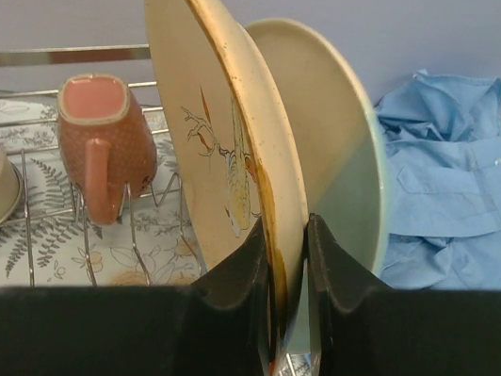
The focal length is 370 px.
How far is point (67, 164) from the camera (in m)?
0.253
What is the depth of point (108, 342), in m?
0.031
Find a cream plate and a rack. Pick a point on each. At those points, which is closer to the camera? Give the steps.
Cream plate: pixel (334, 124), depth ≈ 18.5 cm
Rack: pixel (26, 217), depth ≈ 29.5 cm
Compare the depths: 18.5 < 29.5
Closer: cream plate
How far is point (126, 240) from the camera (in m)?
0.313
